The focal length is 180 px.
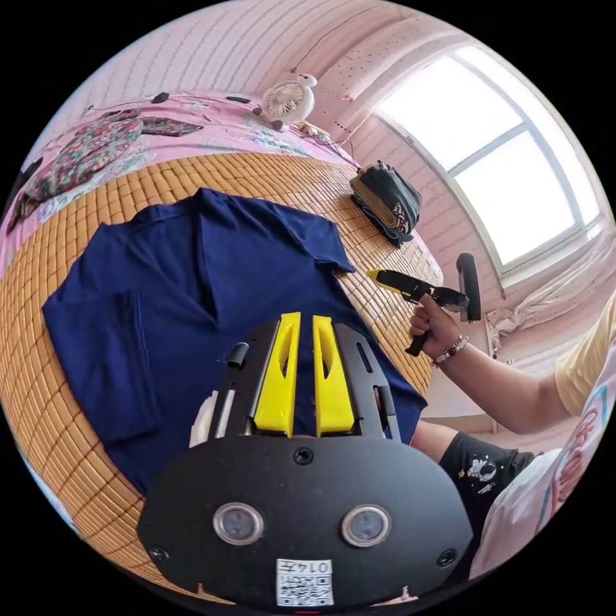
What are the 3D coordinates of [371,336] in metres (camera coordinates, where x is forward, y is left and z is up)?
(0.334, -0.115, -0.045)

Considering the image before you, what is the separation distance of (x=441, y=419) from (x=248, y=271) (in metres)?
1.306

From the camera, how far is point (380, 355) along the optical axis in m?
0.337

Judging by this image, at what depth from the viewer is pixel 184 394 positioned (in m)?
0.152

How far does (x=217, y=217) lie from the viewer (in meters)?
0.238

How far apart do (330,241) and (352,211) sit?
232 millimetres

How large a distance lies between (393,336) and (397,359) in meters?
0.054

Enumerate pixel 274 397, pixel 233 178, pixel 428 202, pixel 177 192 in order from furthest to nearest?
pixel 428 202, pixel 233 178, pixel 177 192, pixel 274 397

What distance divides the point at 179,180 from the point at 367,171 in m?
0.517

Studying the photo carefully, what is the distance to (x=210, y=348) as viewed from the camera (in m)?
0.185

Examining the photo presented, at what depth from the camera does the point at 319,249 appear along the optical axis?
343mm

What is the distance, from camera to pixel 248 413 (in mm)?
61

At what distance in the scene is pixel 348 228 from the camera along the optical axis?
450mm

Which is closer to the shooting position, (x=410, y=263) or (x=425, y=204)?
(x=410, y=263)

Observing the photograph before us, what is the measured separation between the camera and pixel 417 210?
53.5cm

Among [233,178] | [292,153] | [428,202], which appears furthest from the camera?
[428,202]

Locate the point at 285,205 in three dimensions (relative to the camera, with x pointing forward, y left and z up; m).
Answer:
(0.350, 0.057, 0.235)

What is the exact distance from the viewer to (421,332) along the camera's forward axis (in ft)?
0.890

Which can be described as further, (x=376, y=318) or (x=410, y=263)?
(x=410, y=263)

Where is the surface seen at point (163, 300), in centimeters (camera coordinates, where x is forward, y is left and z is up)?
(17.1, 17.4, 1.5)

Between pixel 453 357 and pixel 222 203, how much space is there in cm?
46.0

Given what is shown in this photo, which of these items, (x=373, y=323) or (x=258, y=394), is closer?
(x=258, y=394)
